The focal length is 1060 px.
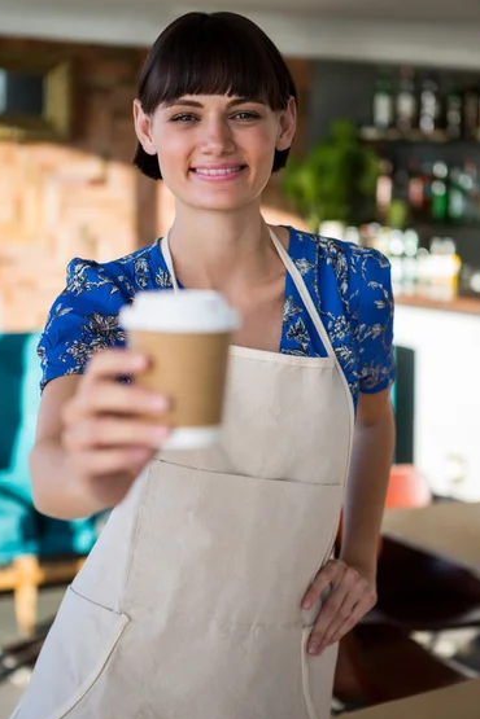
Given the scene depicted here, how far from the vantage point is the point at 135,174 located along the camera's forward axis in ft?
23.6

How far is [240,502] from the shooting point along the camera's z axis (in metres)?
1.37

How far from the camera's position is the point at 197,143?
4.28ft

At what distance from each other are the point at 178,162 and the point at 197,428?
24.5 inches

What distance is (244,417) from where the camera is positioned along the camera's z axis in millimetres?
1383

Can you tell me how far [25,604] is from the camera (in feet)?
14.0

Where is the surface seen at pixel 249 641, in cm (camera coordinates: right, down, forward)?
(1, 37, 137)

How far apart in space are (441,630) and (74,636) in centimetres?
146

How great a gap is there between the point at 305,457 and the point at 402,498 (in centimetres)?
243

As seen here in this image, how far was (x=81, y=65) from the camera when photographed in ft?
23.0

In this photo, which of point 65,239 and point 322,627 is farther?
point 65,239

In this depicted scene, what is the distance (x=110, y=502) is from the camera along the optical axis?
90cm

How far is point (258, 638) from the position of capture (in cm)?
137

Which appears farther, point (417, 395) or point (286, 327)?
point (417, 395)

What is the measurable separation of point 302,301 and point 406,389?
3.75 m

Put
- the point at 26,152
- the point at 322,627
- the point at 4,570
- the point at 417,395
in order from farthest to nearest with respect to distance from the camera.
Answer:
the point at 26,152 > the point at 417,395 > the point at 4,570 > the point at 322,627

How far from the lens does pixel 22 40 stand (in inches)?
266

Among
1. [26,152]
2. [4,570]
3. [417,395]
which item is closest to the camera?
[4,570]

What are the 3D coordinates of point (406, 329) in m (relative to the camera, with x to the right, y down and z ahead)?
(0.87, -0.16, 5.50)

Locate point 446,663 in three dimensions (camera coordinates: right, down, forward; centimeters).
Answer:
(47, 69, 241)

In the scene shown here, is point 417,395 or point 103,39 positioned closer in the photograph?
point 417,395

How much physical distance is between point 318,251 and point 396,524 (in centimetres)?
145

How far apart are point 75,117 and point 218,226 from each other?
5908 mm
